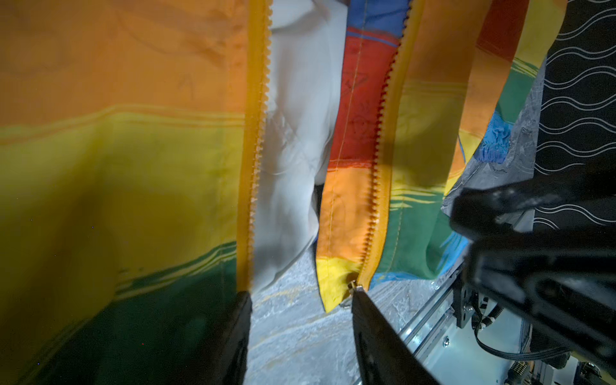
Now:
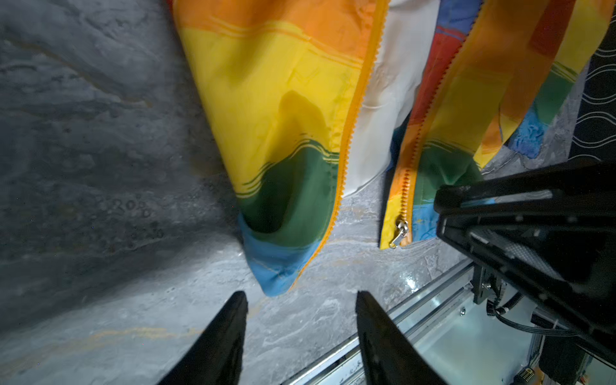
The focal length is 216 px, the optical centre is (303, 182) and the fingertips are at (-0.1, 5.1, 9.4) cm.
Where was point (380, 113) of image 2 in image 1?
[286, 180]
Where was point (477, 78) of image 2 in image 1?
[430, 94]
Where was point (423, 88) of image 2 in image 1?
[347, 115]
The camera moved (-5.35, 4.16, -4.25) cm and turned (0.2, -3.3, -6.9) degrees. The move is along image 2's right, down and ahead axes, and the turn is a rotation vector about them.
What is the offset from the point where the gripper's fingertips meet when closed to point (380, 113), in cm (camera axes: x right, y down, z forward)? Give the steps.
Same point in image 1: (286, 180)
Lens distortion: small
Corrected for the turn = (286, 180) rotated by (-0.2, 3.3, 6.9) degrees = (299, 179)
Disparity in x = 299 − 380 = -81 px
Pixels from centre = 299 − 303 = -4 px
Depth = (focal length × move right − pixels from centre × move ahead) ÷ disparity = (216 × (-5.35) − (-4) × (-4.25)) ÷ (-81) = (-1155.6 − 17) ÷ (-81) = -1172.6 ÷ (-81) = 14.5 cm
Right of the camera ≈ 5.2 cm
Down from the camera ≈ -4.4 cm
From the fingertips = (right, down, depth) − fingertips = (5.2, -4.4, 14.5) − (-0.1, 5.1, 9.4) = (5.3, -9.5, 5.1) cm
Between the fingers? no
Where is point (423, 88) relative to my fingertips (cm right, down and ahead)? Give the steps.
Same point in image 1: (347, 115)
Lens distortion: small
Corrected for the turn = (347, 115) rotated by (-0.2, 3.3, 6.9) degrees = (368, 121)
Disparity in x = 368 − 423 = -55 px
Pixels from centre = 368 − 303 = 65 px
Depth = (focal length × move right − pixels from centre × move ahead) ÷ disparity = (216 × (-5.35) − 65 × (-4.25)) ÷ (-55) = (-1155.6 − (-276.25)) ÷ (-55) = -879.35 ÷ (-55) = 16.0 cm
Right of the camera ≈ 8.9 cm
Down from the camera ≈ -6.6 cm
From the fingertips = (right, down, depth) − fingertips = (8.9, -6.6, 16.0) − (-0.1, 5.1, 9.4) = (9.0, -11.7, 6.6) cm
Between the fingers? no
